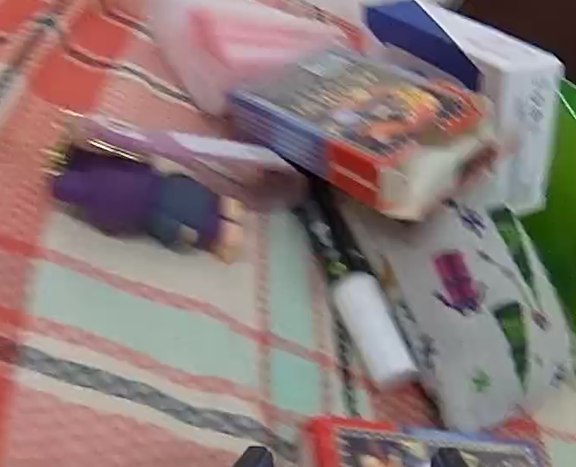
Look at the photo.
How much distance lies between the surface at (x=211, y=17) and the marker at (x=358, y=292), point to point? Roughly is fine. Spell it out. Six inches.
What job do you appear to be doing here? You may be about to pick up an item from the cluttered cloth, though the exact task isn't clear.
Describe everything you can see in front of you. A plaid cloth in red, white and pale green is covered with small items, including a purple and dark-blue figurine, a black and white pen-like object, and a pale pouch with a colourful print. A colourful, partly crushed card box sits near a white and blue box and something pink, and another colourful box is at the bottom edge. The image is blurry, with something bright green at the right edge and dark tips at the bottom that are probably your gripper.
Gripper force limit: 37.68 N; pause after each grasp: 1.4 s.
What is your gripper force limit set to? Your gripper force limit is 37.68 N.
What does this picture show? It shows a blurry close view of small boxes, a figurine, a pen-like object and a printed pouch lying on a plaid cloth.
